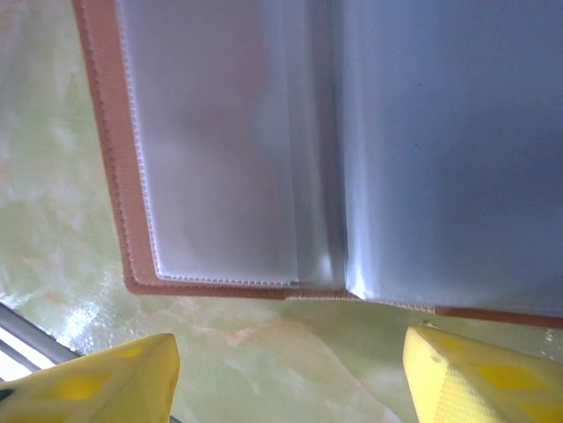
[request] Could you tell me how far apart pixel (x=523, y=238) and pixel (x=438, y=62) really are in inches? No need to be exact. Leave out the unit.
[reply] 2
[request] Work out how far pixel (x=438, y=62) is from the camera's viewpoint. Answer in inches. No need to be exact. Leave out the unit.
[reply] 3
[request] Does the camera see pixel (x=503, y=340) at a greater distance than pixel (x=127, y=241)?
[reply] Nope
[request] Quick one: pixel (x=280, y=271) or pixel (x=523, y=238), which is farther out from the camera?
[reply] pixel (x=280, y=271)
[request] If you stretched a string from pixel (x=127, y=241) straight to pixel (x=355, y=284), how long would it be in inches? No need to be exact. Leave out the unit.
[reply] 3
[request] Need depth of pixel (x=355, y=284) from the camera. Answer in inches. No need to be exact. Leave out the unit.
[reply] 4
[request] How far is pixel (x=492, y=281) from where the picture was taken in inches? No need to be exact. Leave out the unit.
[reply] 3
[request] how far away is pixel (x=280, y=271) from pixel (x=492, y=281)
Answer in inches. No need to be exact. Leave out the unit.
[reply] 2
